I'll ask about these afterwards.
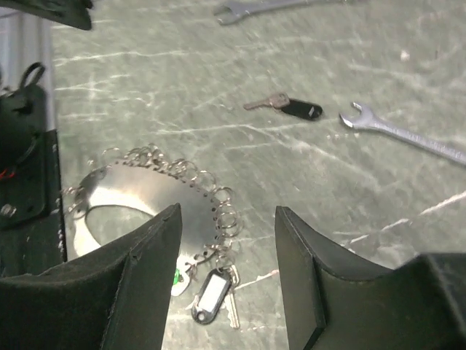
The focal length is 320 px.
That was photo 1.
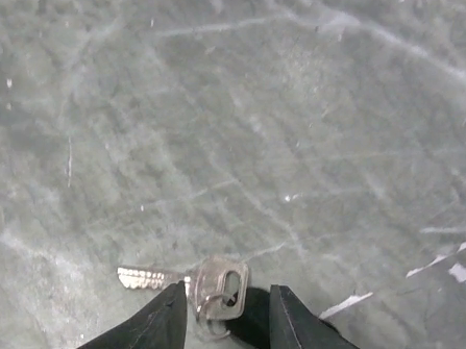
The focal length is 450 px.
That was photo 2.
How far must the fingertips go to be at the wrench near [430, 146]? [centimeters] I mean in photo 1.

Distance is 26.6 cm.

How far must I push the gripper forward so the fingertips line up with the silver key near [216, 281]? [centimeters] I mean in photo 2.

I'd say 2.0 cm.

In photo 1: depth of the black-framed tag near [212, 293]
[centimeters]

I'd estimate 27.8 cm.

